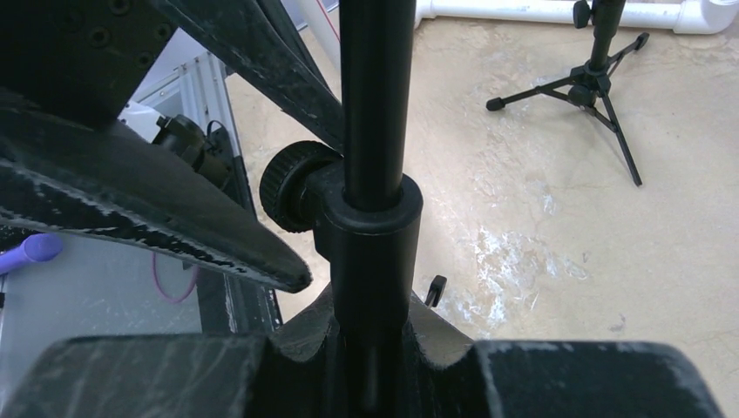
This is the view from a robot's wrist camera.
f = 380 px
Is pixel (x=417, y=342) nearer than 0.056 m to the camera or not?

Nope

Which would the camera see as farther away: pixel (x=669, y=283) or pixel (x=491, y=97)?

pixel (x=491, y=97)

Guess how far pixel (x=71, y=144) is from the lens. In meters, please.

0.072

camera to pixel (x=638, y=253) longer than camera to pixel (x=93, y=245)?

Nope

